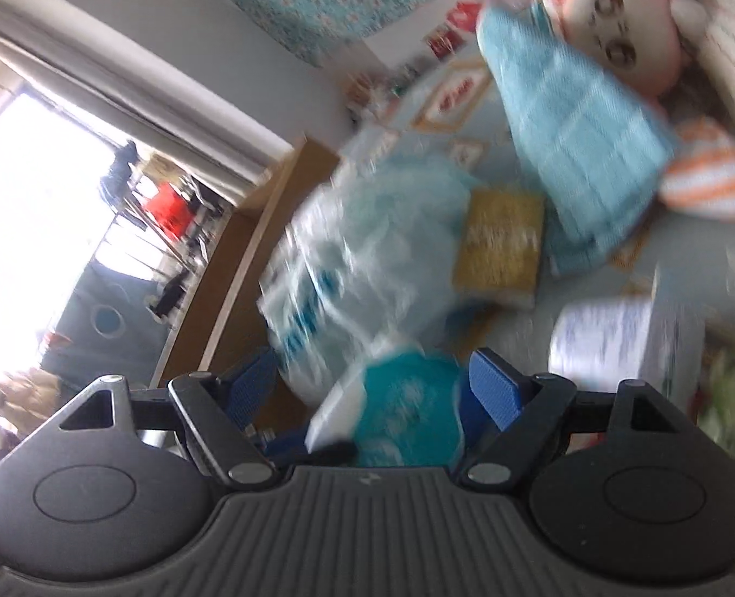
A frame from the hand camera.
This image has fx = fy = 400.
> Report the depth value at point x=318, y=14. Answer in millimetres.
Approx. 1584 mm.
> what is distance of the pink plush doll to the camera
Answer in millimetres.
Approx. 172 mm.
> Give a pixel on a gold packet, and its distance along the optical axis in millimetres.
x=500, y=243, 247 mm
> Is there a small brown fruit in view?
No.
